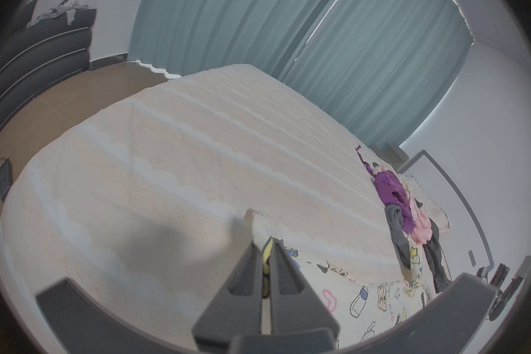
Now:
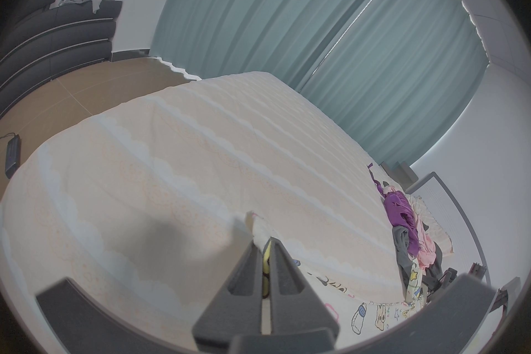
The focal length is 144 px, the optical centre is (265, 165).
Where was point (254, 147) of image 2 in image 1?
[233, 137]
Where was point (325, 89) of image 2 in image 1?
[308, 76]
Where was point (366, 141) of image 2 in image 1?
[353, 124]
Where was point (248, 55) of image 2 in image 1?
[228, 49]
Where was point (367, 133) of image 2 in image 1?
[354, 116]
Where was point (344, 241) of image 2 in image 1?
[332, 222]
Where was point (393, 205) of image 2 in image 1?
[383, 184]
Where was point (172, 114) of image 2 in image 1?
[149, 114]
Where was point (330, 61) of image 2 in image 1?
[311, 47]
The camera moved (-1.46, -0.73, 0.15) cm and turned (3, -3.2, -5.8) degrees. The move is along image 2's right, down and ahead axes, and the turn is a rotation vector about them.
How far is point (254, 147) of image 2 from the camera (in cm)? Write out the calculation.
Match in image 1: (233, 137)
Lens distortion: small
Corrected for the turn = (233, 137) rotated by (-3, 3.2, 5.8) degrees = (244, 142)
Shift in x = 244 − 254 = -10 px
Pixels from centre = 244 − 265 = -21 px
Depth = (focal length × move right − pixels from centre × move ahead) / shift = (144 × (-1.46) − (-21) × 0.15) / (-10) = (-210.24 − (-3.15)) / (-10) = -207.09 / (-10) = 20.7 cm
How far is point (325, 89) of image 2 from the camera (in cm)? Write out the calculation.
Match in image 1: (308, 76)
Lens distortion: too large to triangulate
Depth by eye ≈ 111.5 cm
